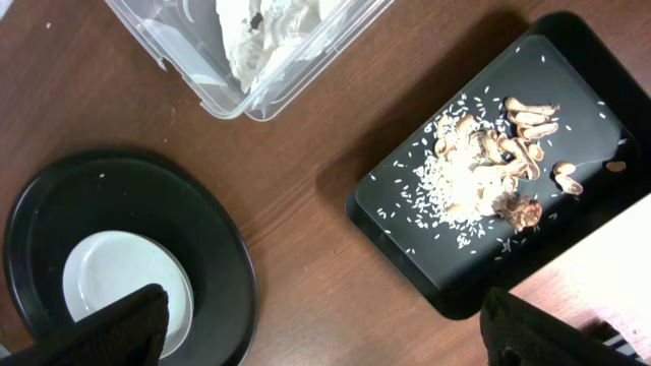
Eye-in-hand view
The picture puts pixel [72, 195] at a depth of 17.0 inches.
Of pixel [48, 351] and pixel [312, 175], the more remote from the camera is pixel [312, 175].
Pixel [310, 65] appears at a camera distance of 13.9 inches.
